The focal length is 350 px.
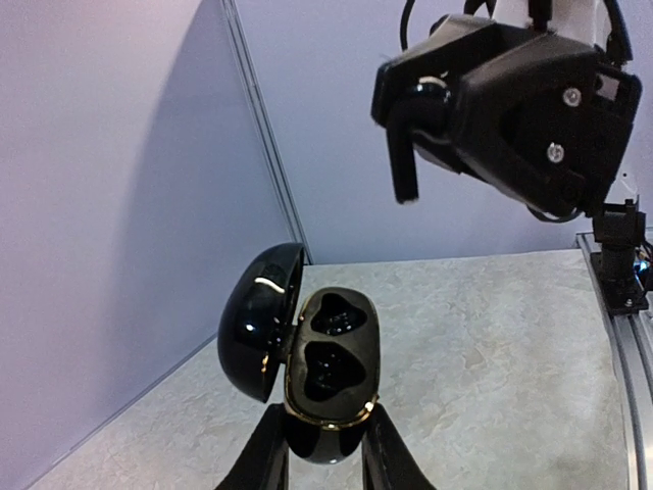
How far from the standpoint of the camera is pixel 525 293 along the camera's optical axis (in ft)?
1.688

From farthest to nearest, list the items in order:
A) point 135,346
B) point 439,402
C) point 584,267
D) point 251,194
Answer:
point 251,194 > point 135,346 > point 584,267 > point 439,402

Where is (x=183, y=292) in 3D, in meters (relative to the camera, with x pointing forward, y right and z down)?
(0.681, -0.294, 0.107)

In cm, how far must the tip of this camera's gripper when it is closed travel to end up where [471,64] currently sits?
12.7

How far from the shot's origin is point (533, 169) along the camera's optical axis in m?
0.097

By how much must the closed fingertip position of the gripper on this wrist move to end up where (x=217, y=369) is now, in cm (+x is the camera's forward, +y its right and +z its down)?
(48.0, -19.0, 17.5)

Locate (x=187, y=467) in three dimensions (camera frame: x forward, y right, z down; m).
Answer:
(0.359, -0.176, 0.290)

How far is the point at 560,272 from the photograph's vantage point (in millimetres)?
533

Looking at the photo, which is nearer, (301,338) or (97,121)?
(301,338)

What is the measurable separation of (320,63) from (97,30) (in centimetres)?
52.5

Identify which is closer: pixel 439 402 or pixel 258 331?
pixel 258 331

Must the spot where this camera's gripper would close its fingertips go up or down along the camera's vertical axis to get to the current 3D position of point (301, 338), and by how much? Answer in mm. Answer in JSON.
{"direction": "up", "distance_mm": 28}

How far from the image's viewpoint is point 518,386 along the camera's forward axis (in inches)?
13.57

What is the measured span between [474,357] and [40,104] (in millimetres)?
805

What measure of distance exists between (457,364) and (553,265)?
0.314 m

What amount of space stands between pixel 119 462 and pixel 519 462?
1.679ft

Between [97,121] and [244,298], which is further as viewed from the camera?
[97,121]

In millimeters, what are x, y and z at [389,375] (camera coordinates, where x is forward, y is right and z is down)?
(448, 89, 184)

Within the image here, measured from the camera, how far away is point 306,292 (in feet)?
2.575

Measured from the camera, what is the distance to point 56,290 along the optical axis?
46.0 cm

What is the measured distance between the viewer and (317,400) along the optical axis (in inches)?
2.85

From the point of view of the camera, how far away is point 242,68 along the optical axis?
86.7 cm

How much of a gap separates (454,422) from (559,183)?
0.324 meters

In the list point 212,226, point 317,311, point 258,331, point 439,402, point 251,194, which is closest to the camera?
point 258,331

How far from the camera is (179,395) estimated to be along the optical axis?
0.517 m

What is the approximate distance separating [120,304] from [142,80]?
18.13 inches

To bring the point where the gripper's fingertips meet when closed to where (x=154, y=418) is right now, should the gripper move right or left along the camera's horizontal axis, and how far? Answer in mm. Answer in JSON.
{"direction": "left", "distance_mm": 275}
